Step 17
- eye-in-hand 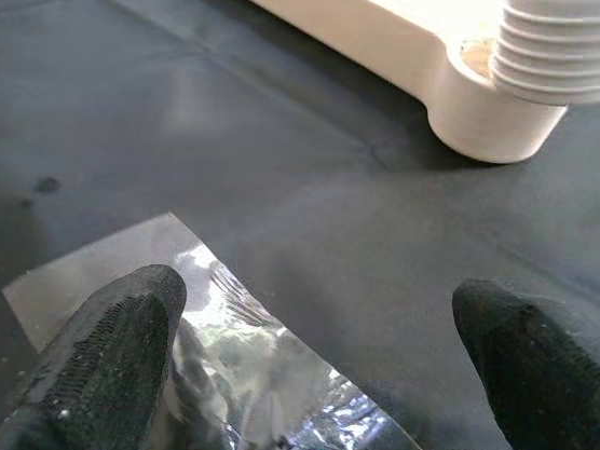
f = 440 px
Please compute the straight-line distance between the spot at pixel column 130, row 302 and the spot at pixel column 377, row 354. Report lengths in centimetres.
8.7

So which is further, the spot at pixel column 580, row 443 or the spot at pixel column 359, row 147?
spot at pixel column 359, row 147

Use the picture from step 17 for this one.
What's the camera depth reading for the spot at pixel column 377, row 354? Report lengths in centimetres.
13.9

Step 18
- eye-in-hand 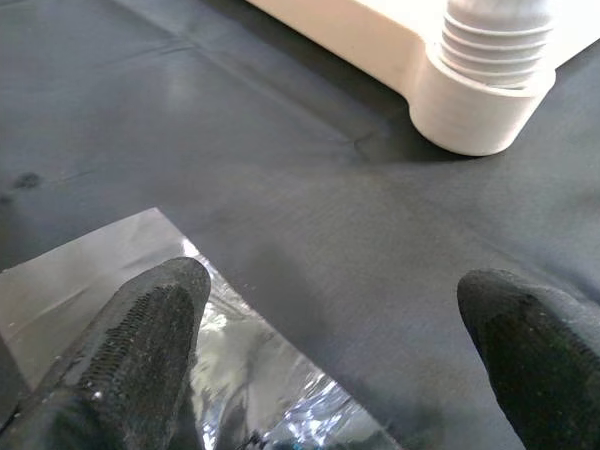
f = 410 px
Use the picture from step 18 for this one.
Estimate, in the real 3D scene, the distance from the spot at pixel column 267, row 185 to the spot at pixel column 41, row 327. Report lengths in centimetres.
9.7

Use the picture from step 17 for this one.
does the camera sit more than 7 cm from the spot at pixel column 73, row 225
yes

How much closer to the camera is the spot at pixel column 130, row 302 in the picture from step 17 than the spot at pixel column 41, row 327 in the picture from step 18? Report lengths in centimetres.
4.7

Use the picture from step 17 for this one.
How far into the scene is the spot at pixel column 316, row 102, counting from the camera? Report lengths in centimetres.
23.6

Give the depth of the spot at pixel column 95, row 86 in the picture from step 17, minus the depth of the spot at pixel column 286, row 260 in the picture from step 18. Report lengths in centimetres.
7.3

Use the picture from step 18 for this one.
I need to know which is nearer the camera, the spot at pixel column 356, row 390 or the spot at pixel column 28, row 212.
spot at pixel column 356, row 390

